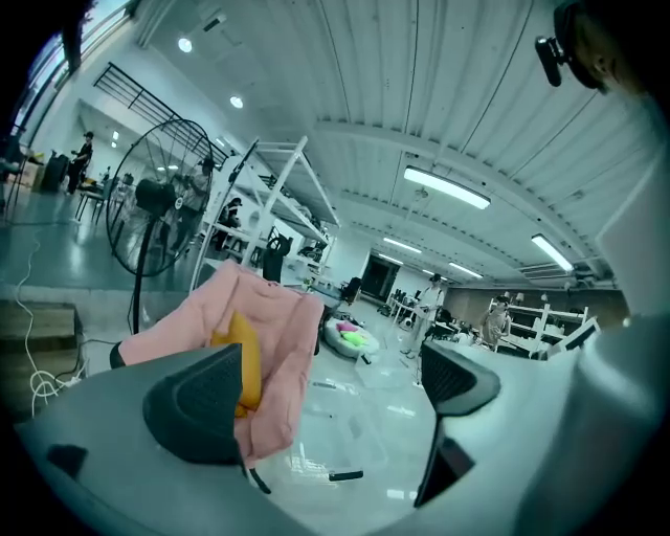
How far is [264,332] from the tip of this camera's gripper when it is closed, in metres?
0.795

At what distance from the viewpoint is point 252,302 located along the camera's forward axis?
778 millimetres

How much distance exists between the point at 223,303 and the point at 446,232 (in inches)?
159.97

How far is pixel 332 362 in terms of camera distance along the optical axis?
5.599 ft

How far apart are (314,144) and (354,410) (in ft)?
11.640

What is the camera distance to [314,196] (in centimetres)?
202.3

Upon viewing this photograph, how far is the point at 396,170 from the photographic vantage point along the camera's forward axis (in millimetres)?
2315

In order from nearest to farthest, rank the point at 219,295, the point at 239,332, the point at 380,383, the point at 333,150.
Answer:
the point at 239,332 → the point at 219,295 → the point at 380,383 → the point at 333,150

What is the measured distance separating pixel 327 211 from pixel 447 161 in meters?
1.838

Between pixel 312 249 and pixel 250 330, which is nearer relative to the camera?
pixel 250 330

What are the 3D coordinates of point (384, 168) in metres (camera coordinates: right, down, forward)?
(0.806, -1.705, 2.386)

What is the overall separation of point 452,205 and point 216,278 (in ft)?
11.500

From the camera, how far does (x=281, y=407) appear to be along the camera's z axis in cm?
39.2

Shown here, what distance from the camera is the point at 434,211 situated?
295.8cm

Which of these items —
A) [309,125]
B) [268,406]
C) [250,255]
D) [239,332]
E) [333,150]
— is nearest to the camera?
[268,406]

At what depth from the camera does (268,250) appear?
101.8 cm

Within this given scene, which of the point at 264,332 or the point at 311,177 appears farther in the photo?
the point at 311,177

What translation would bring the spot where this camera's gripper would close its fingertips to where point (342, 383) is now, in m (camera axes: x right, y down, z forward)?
(0.044, 1.119, 1.265)

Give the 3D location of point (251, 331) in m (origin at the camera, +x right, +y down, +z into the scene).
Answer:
(-0.354, 0.265, 0.579)

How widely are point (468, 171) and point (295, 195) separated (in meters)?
2.369

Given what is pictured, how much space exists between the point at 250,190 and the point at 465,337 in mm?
5352

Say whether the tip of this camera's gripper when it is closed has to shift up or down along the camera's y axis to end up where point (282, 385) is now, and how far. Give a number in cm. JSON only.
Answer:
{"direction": "down", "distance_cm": 37.1}

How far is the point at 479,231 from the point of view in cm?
267.8

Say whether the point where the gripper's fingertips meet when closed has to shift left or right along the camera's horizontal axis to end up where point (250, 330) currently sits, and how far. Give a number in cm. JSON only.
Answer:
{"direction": "left", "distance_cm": 36.6}

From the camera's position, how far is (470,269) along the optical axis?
4101mm

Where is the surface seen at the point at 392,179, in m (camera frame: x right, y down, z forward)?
(0.998, -1.614, 2.595)

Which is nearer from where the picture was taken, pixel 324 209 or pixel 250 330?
pixel 250 330
